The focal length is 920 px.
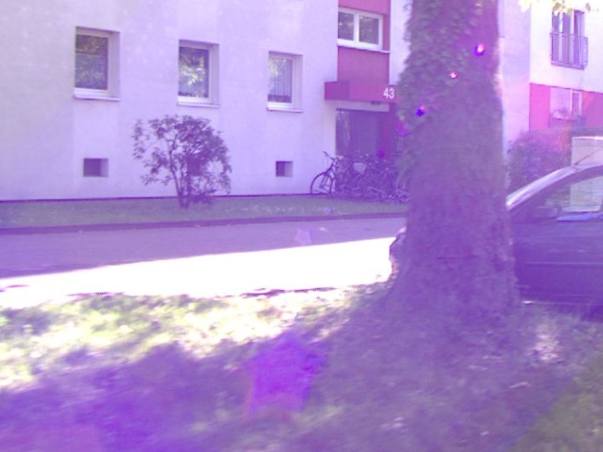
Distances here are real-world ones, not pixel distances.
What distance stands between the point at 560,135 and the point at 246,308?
72.6ft

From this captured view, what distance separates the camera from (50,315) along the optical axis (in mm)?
6980

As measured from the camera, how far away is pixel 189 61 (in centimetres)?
2254

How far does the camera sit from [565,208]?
8143mm

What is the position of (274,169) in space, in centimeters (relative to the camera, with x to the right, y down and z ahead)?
(-68, -148, 2464)

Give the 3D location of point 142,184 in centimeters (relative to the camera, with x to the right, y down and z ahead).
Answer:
(-336, -85, 1971)

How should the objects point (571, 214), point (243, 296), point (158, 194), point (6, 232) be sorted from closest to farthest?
point (571, 214)
point (243, 296)
point (6, 232)
point (158, 194)

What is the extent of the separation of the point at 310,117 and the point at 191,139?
6558 millimetres

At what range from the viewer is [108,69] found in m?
19.2

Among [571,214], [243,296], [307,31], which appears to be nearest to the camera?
[571,214]

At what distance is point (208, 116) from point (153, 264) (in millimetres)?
10989

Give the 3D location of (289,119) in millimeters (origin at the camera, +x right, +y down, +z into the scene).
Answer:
(-270, -2525, 22447)

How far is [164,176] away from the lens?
20.1m

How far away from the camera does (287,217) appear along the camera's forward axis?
16016mm

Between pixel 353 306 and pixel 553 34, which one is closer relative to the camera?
pixel 353 306

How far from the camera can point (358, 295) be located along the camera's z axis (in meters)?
6.98

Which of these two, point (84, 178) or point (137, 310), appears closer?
point (137, 310)

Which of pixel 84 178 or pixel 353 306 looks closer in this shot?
pixel 353 306

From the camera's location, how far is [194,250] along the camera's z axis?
11534 millimetres

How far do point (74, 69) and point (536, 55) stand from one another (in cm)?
1714

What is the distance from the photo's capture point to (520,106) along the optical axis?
95.9 feet

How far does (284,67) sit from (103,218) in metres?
9.82

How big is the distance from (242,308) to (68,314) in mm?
1304
